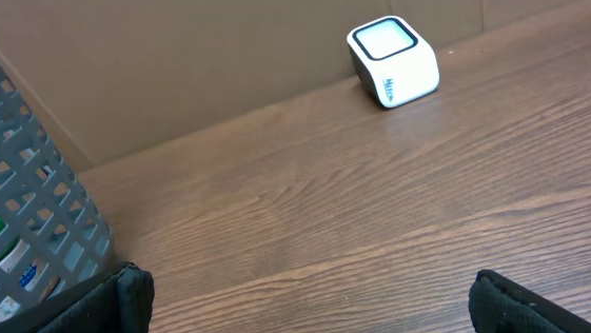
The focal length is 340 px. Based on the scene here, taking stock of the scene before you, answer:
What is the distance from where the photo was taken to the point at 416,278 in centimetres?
26.0

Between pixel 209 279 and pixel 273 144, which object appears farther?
pixel 273 144

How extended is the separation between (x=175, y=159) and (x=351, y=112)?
30.2 centimetres

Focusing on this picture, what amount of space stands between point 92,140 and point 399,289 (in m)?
0.681

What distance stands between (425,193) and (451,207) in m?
0.030

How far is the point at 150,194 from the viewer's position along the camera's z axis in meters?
0.514

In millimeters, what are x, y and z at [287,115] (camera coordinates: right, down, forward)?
(-14, -85, 569)

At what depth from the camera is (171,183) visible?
519mm

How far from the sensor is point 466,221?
285 mm

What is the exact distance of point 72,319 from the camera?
2.81 inches

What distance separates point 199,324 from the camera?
0.298 metres

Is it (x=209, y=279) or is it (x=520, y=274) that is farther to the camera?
(x=209, y=279)

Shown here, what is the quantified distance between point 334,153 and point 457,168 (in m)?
0.150

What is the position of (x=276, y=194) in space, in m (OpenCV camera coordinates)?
(-0.022, 0.033, 0.406)

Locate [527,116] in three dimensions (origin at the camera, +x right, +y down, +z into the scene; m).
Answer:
(0.253, -0.055, 0.360)

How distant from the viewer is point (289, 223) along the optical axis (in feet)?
1.177

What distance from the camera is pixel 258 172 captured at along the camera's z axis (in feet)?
1.505

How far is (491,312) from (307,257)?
0.780 feet

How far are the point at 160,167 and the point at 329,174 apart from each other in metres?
0.318

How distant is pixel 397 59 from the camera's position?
1.461ft

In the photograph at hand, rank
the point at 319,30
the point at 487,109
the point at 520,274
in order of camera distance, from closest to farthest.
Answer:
the point at 520,274 → the point at 487,109 → the point at 319,30

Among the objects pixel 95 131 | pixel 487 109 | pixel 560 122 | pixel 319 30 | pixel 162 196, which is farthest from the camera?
pixel 95 131

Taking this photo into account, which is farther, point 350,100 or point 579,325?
point 350,100
